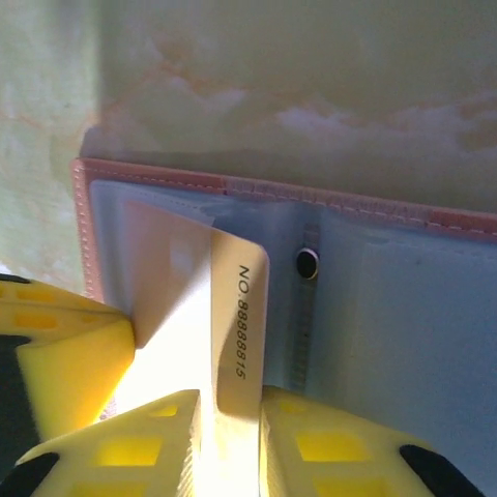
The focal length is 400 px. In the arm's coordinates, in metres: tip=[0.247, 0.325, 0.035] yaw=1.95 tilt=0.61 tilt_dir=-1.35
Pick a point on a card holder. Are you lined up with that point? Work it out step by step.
Card holder: pixel (416, 328)
Spot straight below the gripper: (228, 406)
Error right in the picture ≈ 0.036 m
Error up in the picture ≈ 0.025 m
Picture right, in the arm's axes = (cos(yaw), sin(yaw)) = (cos(1.95), sin(1.95)) = (-0.370, 0.929)
Picture up, in the arm's axes = (-sin(yaw), cos(yaw)) = (-0.929, -0.370)
Move = error right · picture right + error up · picture up = 0.036 · (-0.370, 0.929) + 0.025 · (-0.929, -0.370) = (-0.037, 0.024) m
New position = tip + move = (0.247, 0.325) + (-0.037, 0.024) = (0.210, 0.349) m
Length of the move = √((-0.037)² + 0.024²) = 0.044 m
Lined up (within 0.02 m)? 0.044 ≥ 0.02, so no
